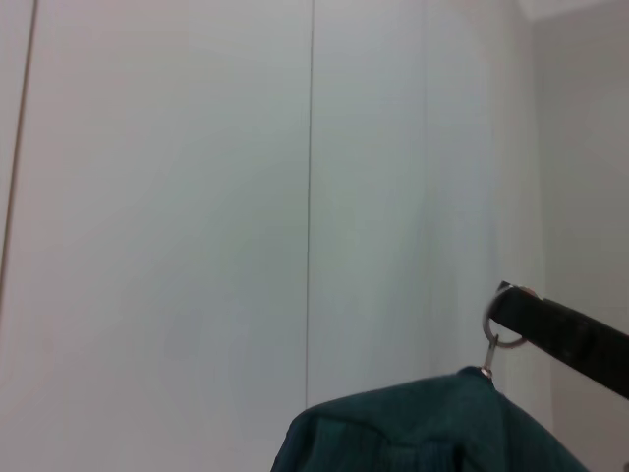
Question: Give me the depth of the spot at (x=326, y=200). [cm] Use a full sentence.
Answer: The estimated depth of the spot at (x=326, y=200) from the camera is 77.5 centimetres.

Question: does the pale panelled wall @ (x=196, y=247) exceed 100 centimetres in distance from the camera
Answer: No

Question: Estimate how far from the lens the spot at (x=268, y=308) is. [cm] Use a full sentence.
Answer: Looking through the camera, the spot at (x=268, y=308) is about 66.6 centimetres away.

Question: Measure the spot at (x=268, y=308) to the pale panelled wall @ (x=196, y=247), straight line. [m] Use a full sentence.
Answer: The pale panelled wall @ (x=196, y=247) lies at a distance from the spot at (x=268, y=308) of about 0.125 metres.

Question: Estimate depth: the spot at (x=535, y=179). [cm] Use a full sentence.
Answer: The range from the camera to the spot at (x=535, y=179) is 156.1 centimetres.

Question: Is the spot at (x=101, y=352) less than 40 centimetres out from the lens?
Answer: No

